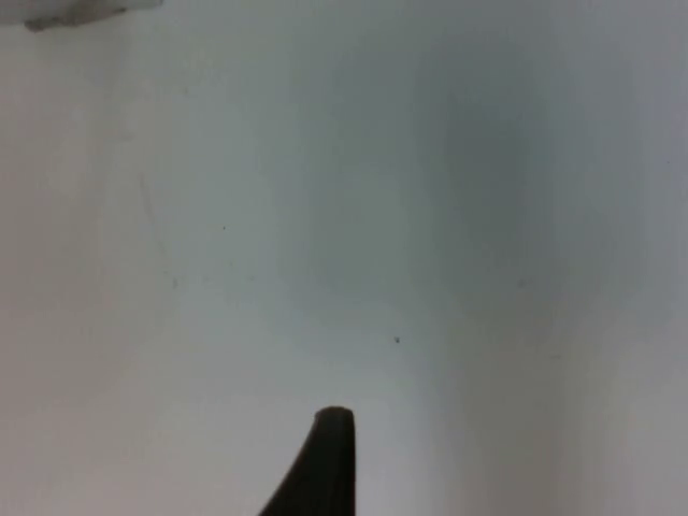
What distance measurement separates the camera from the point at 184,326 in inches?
12.92

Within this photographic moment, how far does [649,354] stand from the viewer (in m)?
0.30

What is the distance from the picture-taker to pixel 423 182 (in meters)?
0.32

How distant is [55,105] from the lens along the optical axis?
34.1cm

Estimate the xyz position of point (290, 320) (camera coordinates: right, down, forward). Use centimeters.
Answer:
(-2.6, 2.2, 32.2)

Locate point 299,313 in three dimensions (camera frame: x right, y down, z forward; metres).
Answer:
(-0.021, 0.018, 0.322)

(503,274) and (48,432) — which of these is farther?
(48,432)

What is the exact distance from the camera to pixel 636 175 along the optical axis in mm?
307

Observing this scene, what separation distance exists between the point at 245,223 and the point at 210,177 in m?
0.03

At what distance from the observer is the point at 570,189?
31.0 centimetres

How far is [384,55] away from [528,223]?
0.354ft

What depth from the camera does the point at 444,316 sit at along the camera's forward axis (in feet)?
1.03

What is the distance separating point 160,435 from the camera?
32.7cm

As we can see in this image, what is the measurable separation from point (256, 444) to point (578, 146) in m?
0.21

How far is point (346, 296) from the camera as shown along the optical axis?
32.0 cm

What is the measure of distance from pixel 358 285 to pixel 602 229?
117 millimetres

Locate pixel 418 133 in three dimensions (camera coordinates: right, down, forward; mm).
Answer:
(37, -70, 319)

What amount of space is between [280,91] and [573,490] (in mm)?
236

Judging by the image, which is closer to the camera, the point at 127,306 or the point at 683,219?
the point at 683,219

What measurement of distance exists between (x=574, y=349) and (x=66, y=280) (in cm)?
25.2
